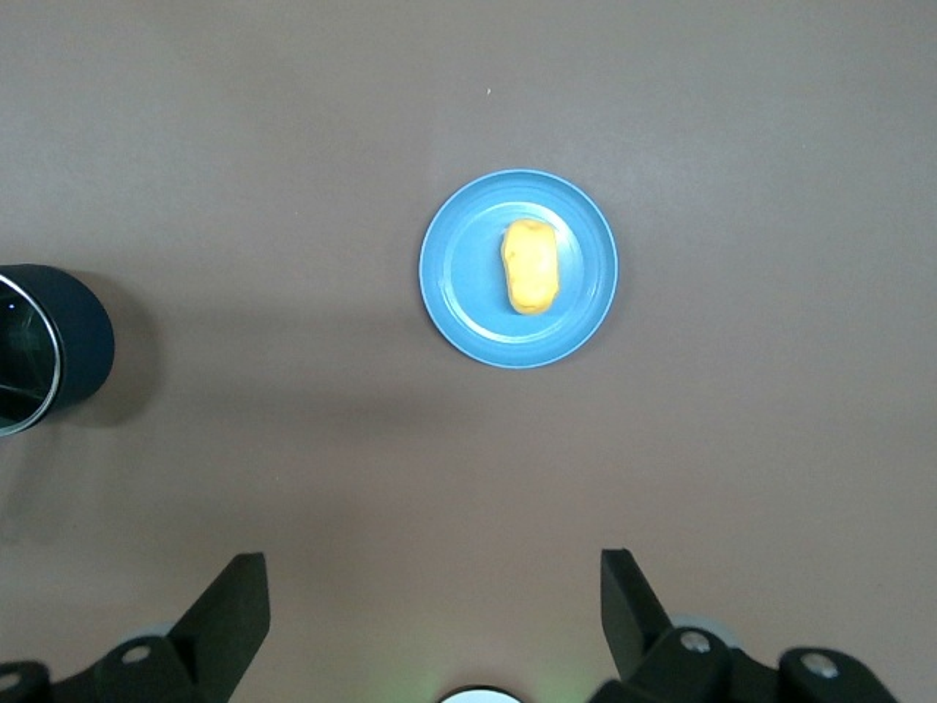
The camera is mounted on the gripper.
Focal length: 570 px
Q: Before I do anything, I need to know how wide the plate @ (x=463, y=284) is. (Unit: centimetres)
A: approx. 19.7 cm
